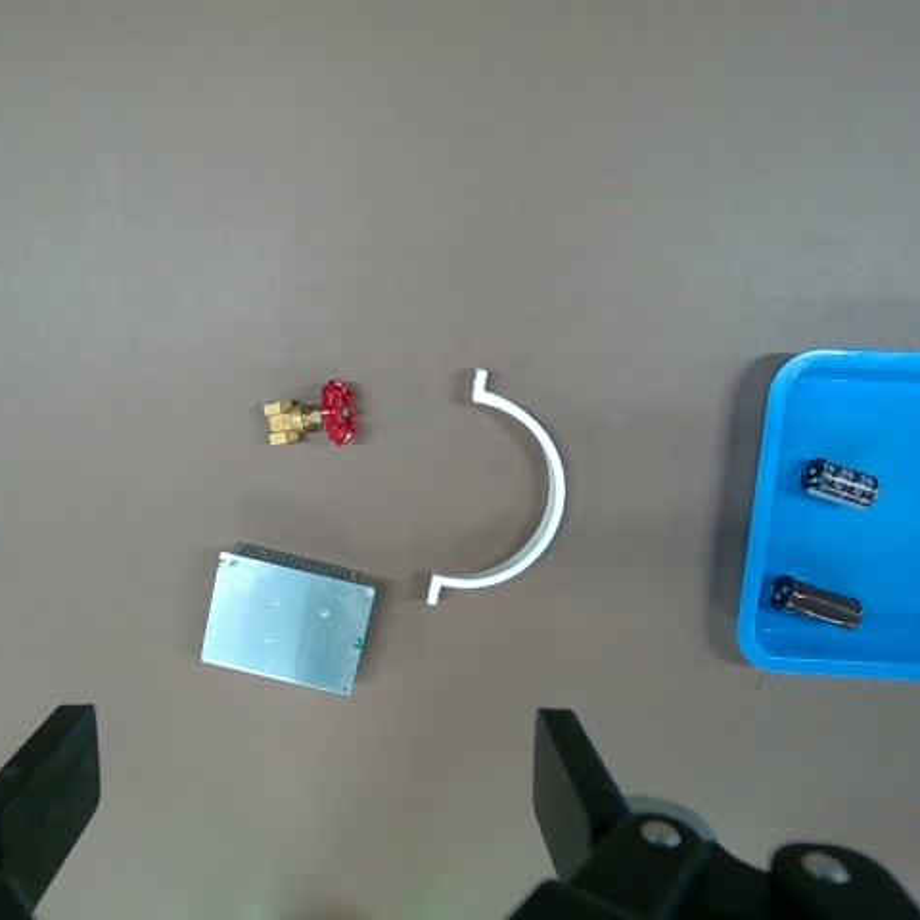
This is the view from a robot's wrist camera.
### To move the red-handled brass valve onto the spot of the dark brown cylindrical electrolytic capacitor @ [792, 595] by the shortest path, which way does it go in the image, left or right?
Right.

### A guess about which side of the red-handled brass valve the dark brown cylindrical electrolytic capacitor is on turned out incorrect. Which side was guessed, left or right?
Left.

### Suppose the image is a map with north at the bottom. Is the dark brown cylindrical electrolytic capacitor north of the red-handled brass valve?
Yes.

